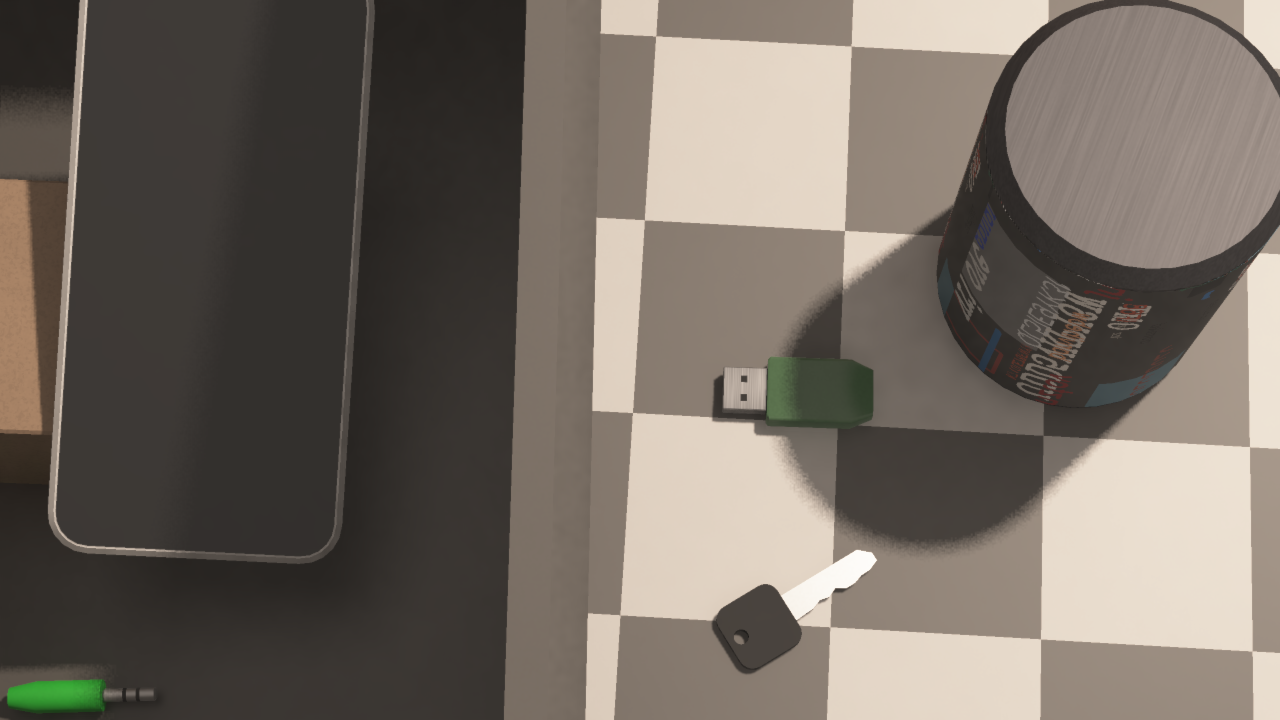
distance from the plug at <72, 696> to the can at <1110, 200>? A rough figure will do. -> 29 centimeters
distance from the point at <28, 142> to the key at <783, 612>? A rough figure will do. -> 25 centimeters
distance from the point at <115, 355> to the point at <338, 561>? A rough figure will do. -> 9 centimeters
distance from the point at <1134, 416> to the point at <1243, 210>? A rough figure will do. -> 11 centimeters
distance from the point at <1166, 433> to the point at <119, 670>? A rough figure will do. -> 29 centimeters
please estimate depth for the point at <115, 355>
A rough figure will do. -> 59 centimeters
